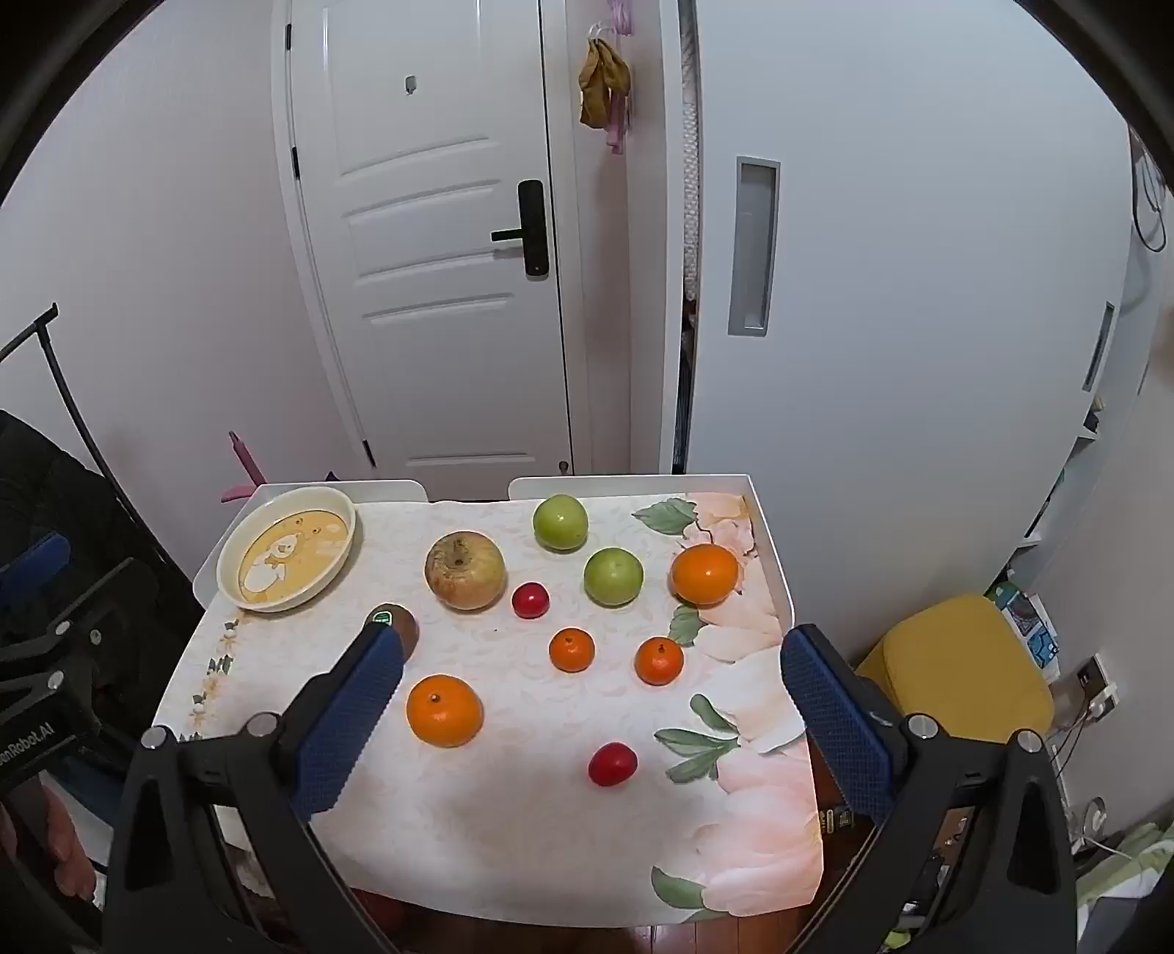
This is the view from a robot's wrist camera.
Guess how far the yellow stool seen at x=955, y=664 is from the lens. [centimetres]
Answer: Somewhere near 59.0 centimetres.
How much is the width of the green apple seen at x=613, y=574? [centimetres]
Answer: I'd estimate 5.2 centimetres.
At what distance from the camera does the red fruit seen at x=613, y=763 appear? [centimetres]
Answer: About 26.6 centimetres.
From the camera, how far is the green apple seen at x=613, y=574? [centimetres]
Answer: Looks like 37.8 centimetres.
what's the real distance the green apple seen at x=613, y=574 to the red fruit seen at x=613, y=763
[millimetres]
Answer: Just about 160 millimetres.
